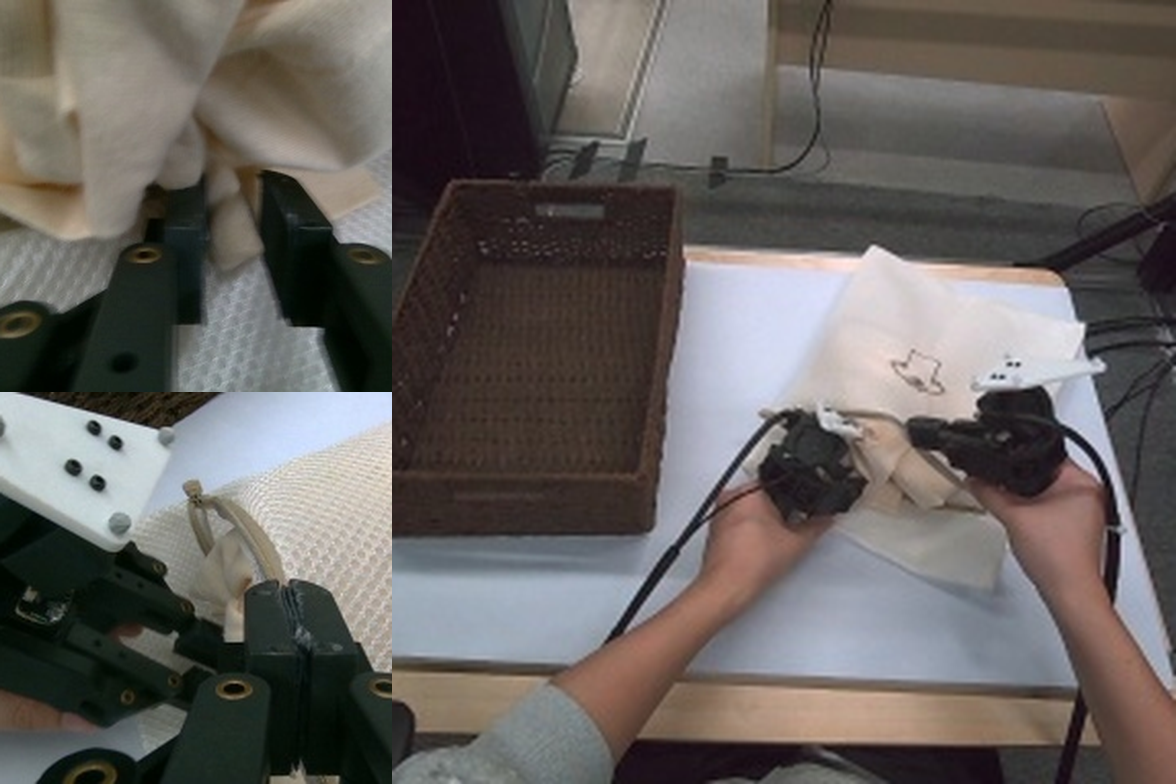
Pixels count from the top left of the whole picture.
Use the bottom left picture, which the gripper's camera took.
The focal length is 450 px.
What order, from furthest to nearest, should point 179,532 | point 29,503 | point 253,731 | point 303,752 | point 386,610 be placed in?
1. point 179,532
2. point 386,610
3. point 29,503
4. point 303,752
5. point 253,731

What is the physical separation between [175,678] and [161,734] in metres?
0.043

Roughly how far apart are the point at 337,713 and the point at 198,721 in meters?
0.028

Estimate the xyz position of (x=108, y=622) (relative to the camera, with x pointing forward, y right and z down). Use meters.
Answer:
(0.201, -0.038, 0.015)

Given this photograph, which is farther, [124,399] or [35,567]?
[124,399]

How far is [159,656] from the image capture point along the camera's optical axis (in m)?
0.221

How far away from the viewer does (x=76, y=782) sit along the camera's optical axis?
59 mm

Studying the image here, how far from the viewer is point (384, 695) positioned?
2.68 inches

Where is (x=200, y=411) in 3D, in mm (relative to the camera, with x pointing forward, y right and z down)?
(367, 5, -142)

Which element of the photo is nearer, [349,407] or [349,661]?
[349,661]

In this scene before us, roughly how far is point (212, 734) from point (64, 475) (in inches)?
3.72

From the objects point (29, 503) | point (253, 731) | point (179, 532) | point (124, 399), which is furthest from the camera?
point (124, 399)

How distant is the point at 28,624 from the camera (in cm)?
16.0

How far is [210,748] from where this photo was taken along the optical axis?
60 millimetres

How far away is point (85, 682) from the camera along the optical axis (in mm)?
161

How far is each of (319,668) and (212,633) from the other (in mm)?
126

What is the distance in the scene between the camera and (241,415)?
353mm

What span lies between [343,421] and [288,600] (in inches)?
10.48

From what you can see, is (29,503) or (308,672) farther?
(29,503)

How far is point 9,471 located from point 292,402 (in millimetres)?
281

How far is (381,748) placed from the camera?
5.9 centimetres

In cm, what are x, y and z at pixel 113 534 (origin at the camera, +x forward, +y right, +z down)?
(13.4, -2.3, -1.5)

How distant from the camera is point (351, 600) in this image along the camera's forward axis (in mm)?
174
